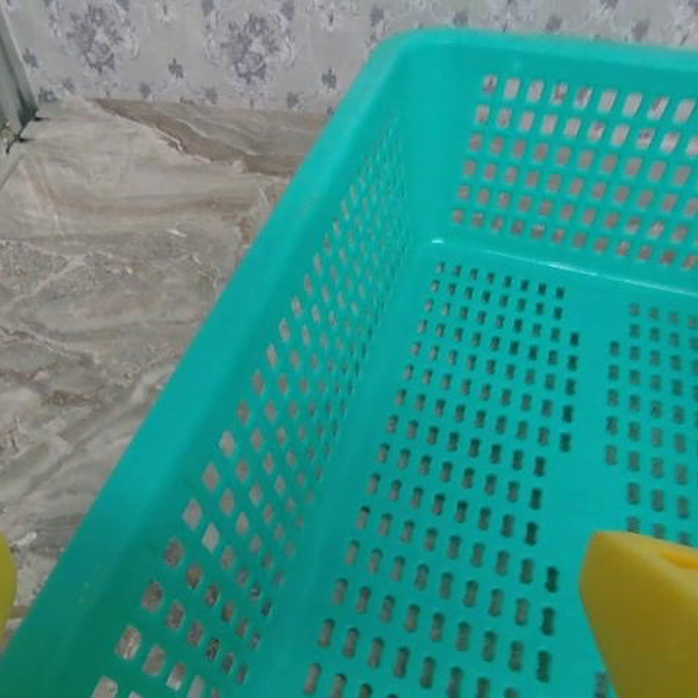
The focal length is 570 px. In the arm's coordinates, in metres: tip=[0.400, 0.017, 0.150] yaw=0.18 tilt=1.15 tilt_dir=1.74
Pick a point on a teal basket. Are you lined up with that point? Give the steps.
Teal basket: at (466, 362)
Going straight down, the gripper lands at: (289, 695)
Gap right in the image ≈ 0.083 m
Gap up in the image ≈ 0.137 m
Image right, in the arm's axes = (cos(yaw), sin(yaw)) = (cos(0.18), sin(0.18)) = (0.984, 0.179)
Image up, in the arm's axes = (-sin(yaw), cos(yaw)) = (-0.179, 0.984)
Move = gap right × image right + gap up × image up = 0.083 × (0.984, 0.179) + 0.137 × (-0.179, 0.984) = (0.057, 0.150) m
New position = tip + move = (0.400, 0.017) + (0.057, 0.150) = (0.457, 0.167) m
Distance to move = √(0.057² + 0.150²) = 0.160 m
Lined up (within 0.02 m)? 0.160 ≥ 0.02, so no
